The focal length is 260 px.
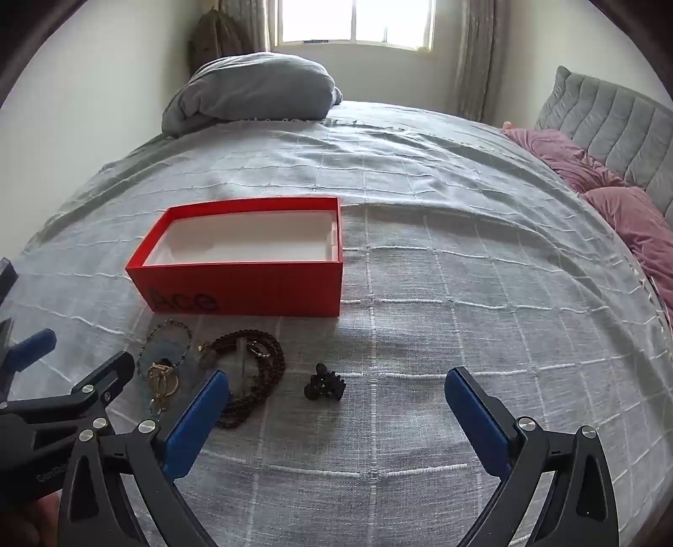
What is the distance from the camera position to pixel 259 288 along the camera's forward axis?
17.8 cm

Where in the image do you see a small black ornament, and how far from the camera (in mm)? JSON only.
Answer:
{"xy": [324, 383], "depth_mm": 157}

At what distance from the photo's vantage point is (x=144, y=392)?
0.151 meters

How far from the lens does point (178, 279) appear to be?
167 millimetres

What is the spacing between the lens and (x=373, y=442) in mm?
142

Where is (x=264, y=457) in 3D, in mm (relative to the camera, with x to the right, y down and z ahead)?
(-46, 100, 135)

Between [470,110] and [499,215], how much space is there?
2.143 m

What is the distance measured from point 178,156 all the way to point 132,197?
0.184 m

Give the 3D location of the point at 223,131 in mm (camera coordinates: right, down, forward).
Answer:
(-332, -478, 589)

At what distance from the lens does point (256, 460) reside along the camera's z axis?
132 millimetres

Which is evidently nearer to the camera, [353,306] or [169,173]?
[353,306]

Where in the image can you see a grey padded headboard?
(610,126)

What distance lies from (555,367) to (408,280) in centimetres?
16.9

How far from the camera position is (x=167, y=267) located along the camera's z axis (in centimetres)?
15.8

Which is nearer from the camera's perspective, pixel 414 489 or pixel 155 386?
pixel 414 489

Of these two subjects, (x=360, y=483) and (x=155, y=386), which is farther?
(x=155, y=386)

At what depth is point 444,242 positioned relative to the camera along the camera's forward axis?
0.272 metres

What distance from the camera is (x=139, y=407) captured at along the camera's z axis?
0.467 ft

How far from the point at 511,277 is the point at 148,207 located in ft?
1.736

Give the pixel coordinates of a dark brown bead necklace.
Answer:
(257, 370)
